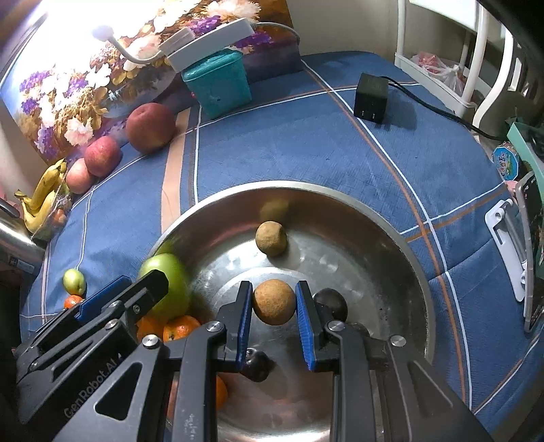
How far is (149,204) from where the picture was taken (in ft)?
0.706

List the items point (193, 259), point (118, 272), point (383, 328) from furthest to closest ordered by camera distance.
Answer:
point (118, 272)
point (193, 259)
point (383, 328)

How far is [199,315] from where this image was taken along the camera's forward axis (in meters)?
0.161

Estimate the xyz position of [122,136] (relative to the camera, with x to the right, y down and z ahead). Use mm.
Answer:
(-286, -186, 294)

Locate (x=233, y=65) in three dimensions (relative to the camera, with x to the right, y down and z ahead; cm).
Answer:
(-4.7, -21.0, 19.6)

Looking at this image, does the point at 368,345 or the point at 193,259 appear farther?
the point at 193,259

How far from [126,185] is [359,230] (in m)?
0.301

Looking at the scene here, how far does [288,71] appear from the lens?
274 mm

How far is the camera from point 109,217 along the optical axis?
0.231 m

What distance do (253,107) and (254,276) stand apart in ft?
0.736

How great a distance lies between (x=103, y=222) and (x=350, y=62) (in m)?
0.500

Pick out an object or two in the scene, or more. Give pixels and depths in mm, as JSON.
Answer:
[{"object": "blurred green apple", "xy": [177, 282], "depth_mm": 138}, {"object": "steel bowl", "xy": [289, 185], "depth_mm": 151}, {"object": "small round brown fruit", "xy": [274, 306], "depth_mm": 108}]

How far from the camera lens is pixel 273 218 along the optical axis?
168 mm

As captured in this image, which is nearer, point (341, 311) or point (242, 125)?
point (341, 311)

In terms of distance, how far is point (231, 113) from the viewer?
0.830ft

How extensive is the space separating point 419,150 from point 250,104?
22.6 centimetres

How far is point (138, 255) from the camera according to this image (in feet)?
0.631

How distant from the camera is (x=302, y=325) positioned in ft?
0.292
